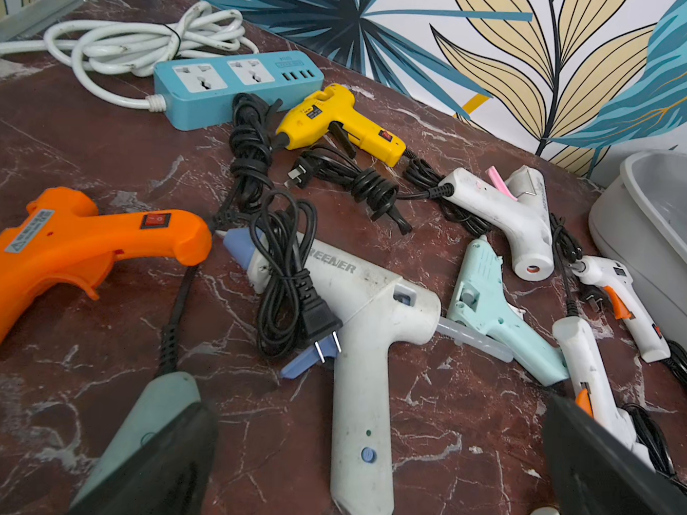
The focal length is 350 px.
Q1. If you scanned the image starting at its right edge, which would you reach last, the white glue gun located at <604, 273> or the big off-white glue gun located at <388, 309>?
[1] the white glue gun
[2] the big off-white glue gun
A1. 2

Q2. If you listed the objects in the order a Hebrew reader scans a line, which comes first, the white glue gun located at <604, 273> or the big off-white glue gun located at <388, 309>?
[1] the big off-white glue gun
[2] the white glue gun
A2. 2

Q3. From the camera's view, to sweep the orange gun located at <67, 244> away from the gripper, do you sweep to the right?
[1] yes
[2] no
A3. 2

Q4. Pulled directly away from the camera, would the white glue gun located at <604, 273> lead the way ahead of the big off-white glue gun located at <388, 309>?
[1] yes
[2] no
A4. 1

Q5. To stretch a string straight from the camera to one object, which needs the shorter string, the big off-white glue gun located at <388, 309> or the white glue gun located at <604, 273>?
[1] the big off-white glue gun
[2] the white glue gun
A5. 1

